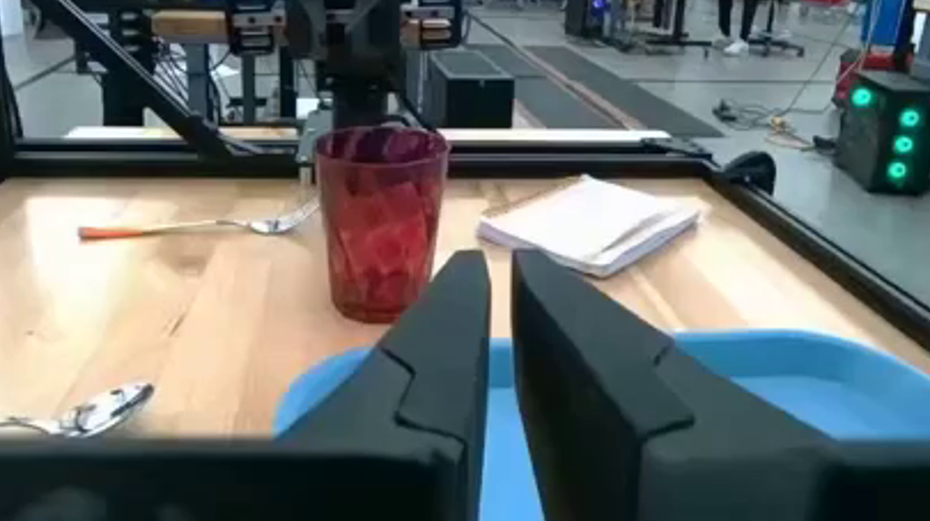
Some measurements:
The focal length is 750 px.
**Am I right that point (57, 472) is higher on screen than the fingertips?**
No.

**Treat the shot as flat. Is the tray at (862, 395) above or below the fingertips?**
Below.

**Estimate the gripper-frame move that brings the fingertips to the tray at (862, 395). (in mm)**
Right: 226 mm, down: 214 mm and forward: 245 mm.

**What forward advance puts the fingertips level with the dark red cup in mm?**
~340 mm.

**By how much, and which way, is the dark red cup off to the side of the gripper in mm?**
Left: 51 mm.

